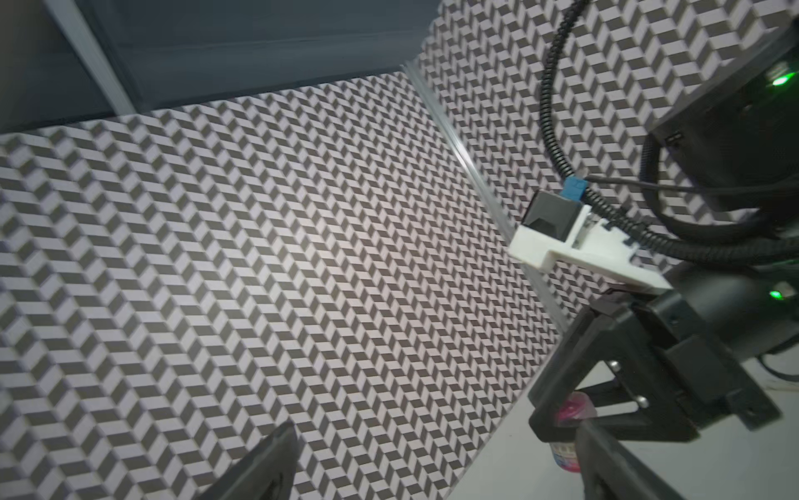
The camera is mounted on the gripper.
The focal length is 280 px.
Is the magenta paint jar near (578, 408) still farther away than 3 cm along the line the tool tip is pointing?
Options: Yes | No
Yes
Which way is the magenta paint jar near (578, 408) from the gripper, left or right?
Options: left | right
right
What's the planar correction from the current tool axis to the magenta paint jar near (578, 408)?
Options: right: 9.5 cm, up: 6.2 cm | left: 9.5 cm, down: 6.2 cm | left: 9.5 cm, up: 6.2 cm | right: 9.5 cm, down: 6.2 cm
right: 9.5 cm, down: 6.2 cm
